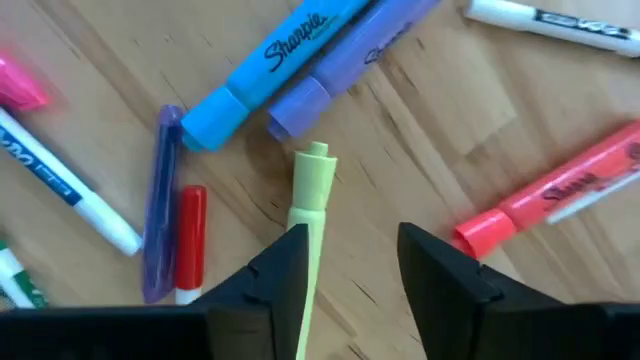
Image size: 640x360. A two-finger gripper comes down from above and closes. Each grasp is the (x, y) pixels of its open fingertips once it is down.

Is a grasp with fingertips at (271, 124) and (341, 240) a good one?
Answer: No

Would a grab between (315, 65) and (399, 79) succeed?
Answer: No

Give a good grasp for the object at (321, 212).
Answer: [[266, 178], [349, 191]]

